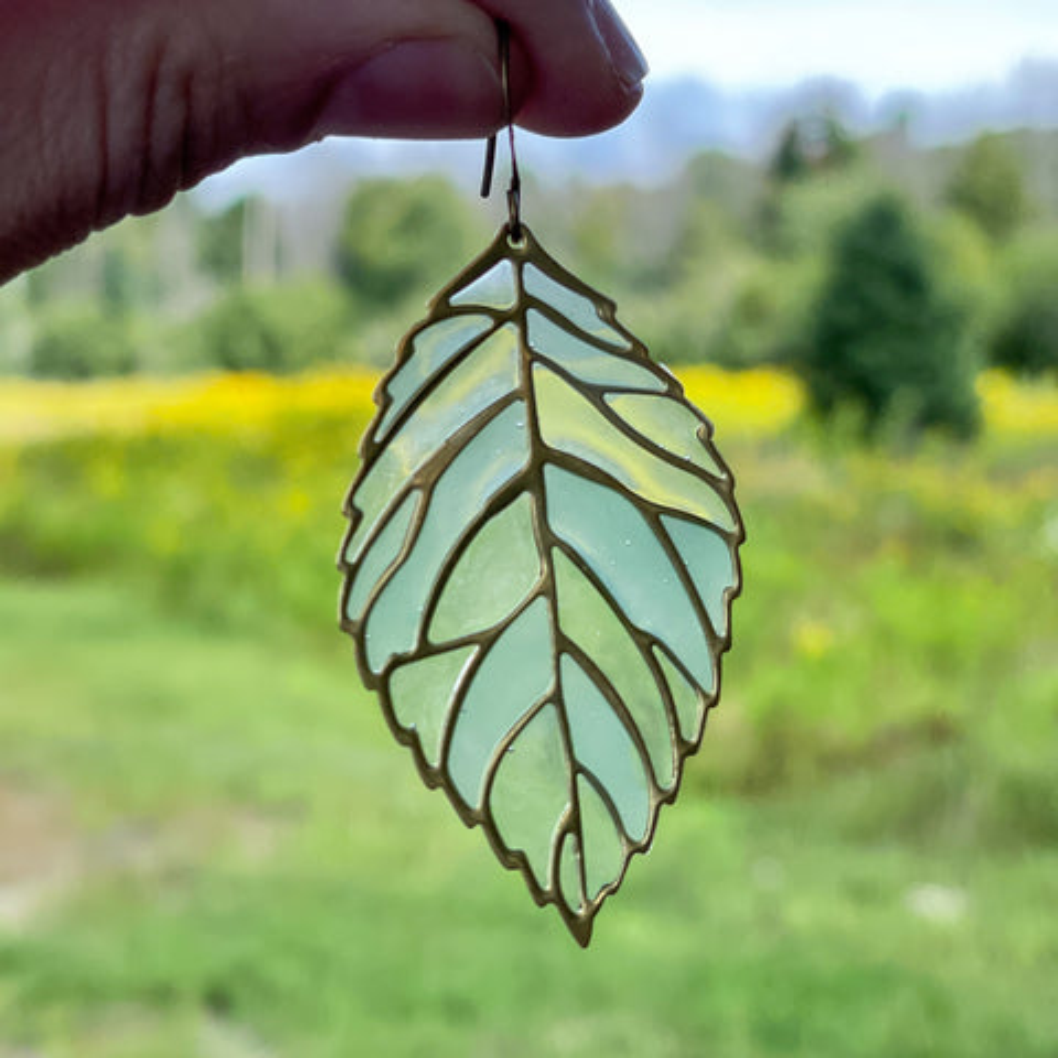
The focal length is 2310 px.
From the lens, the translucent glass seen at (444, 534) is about 7.1 inches away.
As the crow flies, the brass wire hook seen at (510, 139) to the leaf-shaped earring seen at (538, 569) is 1.4 inches.
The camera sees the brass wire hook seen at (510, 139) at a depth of 7.3 inches.
